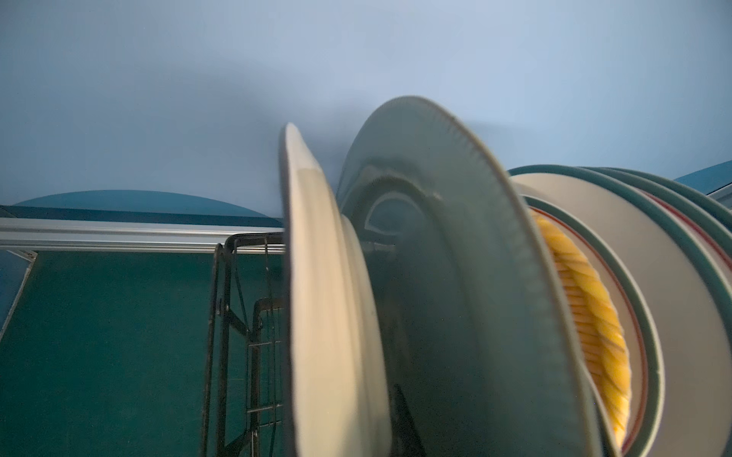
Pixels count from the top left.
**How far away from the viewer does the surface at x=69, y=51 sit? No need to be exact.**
20 cm.

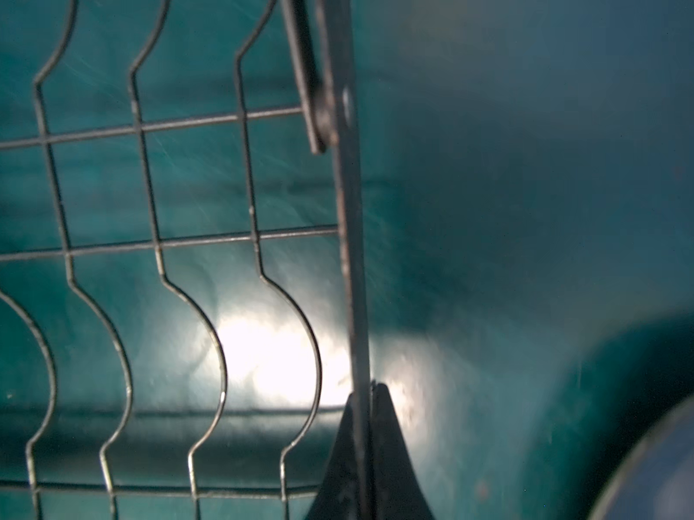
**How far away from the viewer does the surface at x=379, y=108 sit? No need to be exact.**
10 cm.

